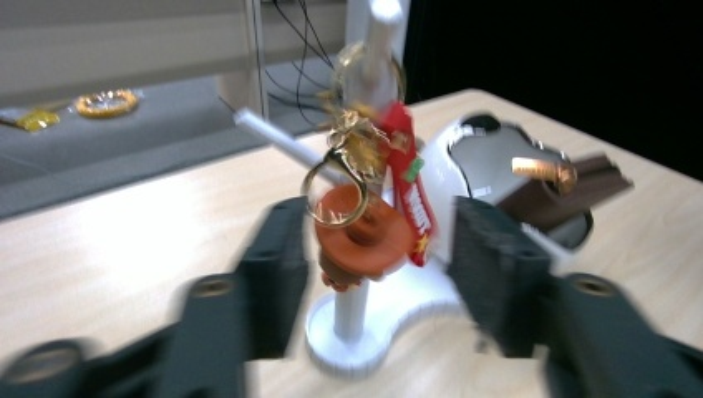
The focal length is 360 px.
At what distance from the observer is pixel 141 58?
1311mm

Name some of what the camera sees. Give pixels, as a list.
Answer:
- keyring [365, 224]

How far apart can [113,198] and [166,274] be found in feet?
0.419

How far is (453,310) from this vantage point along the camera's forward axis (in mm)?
267

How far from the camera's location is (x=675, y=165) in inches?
33.93

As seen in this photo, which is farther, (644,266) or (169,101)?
(169,101)

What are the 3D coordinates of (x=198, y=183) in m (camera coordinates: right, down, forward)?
(-0.162, -0.017, 0.380)

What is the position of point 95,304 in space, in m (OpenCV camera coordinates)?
(-0.186, 0.076, 0.259)

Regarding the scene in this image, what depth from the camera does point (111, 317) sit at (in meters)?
0.252

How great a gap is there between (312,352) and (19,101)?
1.488 metres

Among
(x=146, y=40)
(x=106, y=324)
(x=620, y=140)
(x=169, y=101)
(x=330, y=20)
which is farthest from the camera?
(x=169, y=101)

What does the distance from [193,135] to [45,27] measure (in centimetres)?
72.5

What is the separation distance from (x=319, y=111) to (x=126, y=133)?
96.6 cm

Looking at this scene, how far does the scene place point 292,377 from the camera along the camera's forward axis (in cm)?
22.7

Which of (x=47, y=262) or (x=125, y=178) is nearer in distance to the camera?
(x=47, y=262)

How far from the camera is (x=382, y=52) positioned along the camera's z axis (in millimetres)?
93

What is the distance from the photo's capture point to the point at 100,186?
56.09 inches

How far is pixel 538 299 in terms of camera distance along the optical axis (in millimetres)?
74
